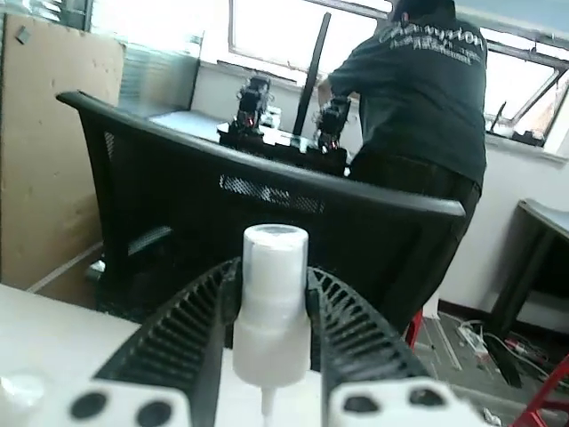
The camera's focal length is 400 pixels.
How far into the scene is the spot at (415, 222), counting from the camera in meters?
0.40 m, roughly.

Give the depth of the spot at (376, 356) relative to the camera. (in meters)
Looks like 0.09 m.

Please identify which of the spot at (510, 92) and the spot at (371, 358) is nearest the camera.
It's the spot at (371, 358).

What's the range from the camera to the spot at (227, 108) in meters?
Looks like 1.88 m.

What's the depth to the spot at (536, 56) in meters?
I'd estimate 1.76 m.

